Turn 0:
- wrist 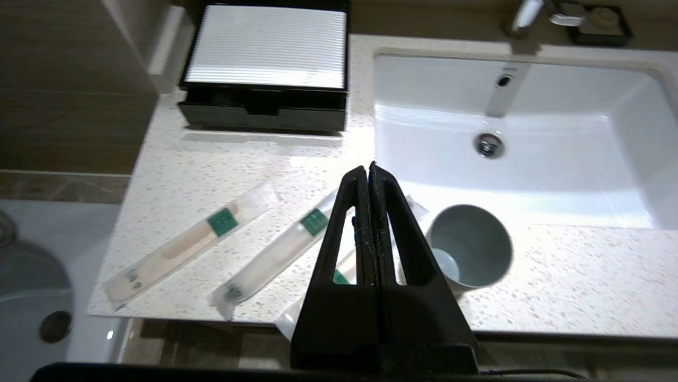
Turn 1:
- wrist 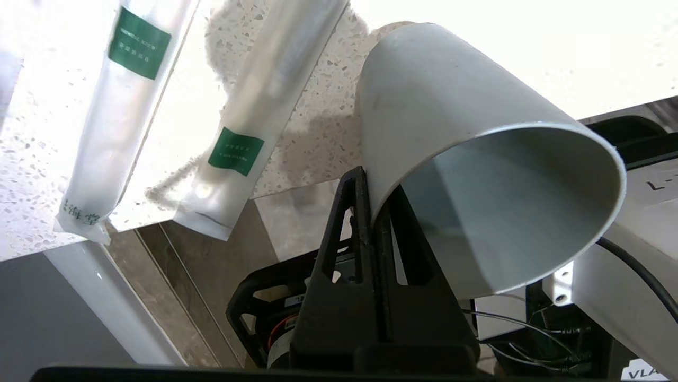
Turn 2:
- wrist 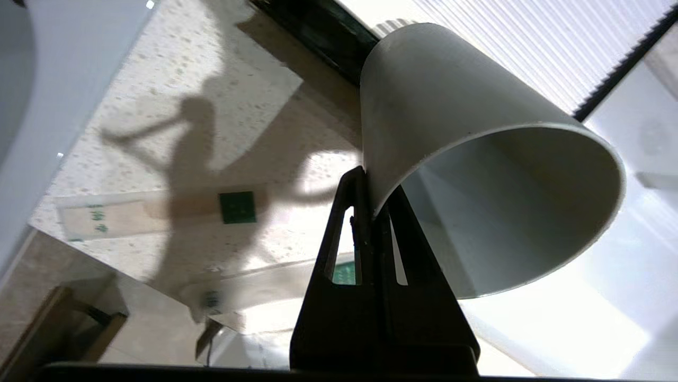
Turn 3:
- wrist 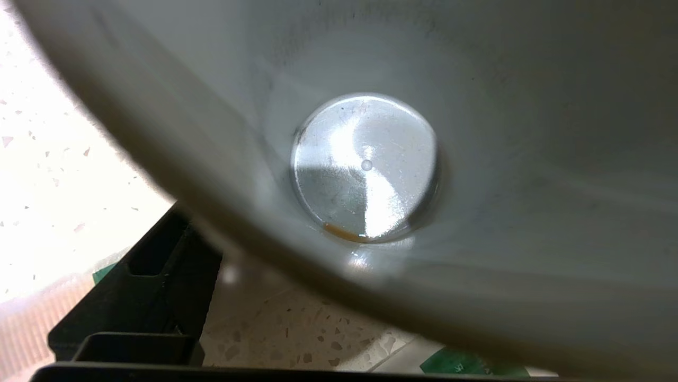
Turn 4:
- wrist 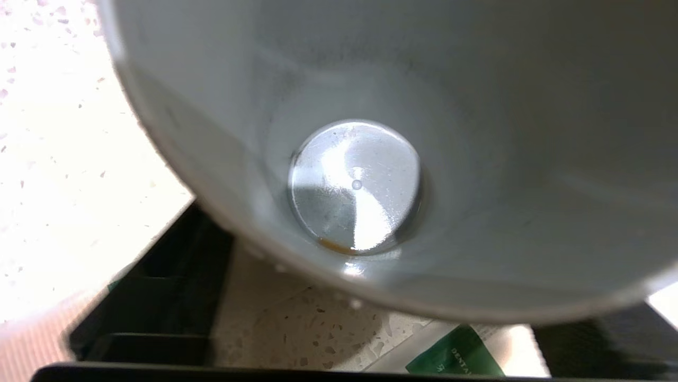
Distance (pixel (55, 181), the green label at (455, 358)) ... 7 inches
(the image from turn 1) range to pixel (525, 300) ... 13 inches
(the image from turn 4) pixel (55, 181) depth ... 5 inches
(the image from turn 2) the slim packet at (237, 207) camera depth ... 12 inches
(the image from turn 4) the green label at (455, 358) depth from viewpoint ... 5 inches
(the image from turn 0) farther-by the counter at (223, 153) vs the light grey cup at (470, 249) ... 4 inches
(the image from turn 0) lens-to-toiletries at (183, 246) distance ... 16 inches
